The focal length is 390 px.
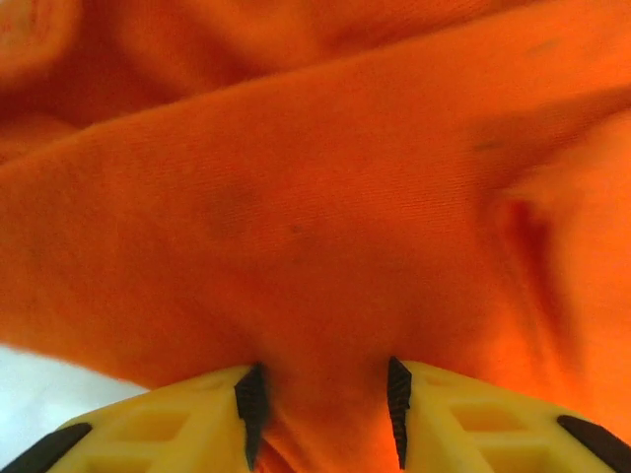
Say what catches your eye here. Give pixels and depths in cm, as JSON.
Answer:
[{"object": "orange t-shirt", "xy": [315, 197], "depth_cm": 8.1}]

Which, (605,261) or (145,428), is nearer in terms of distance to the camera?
(145,428)

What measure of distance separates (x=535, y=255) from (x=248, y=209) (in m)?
0.065

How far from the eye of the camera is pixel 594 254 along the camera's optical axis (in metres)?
0.086

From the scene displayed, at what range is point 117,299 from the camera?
81 millimetres

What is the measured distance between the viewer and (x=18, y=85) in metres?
0.077

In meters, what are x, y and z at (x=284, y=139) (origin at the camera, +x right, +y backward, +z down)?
(-0.006, -0.079, -0.020)

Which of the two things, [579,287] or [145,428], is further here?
[579,287]

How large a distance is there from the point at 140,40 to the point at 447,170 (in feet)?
0.223

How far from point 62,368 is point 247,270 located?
0.047m

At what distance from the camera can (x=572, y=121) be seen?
83 mm

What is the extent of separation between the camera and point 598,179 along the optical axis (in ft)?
0.274

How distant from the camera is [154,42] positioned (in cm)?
7.7

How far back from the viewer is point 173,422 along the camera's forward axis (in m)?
0.068

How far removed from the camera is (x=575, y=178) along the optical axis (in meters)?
0.083

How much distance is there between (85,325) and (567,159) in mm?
109

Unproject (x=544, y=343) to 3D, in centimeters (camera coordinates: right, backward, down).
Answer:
(5.4, -9.1, 2.5)
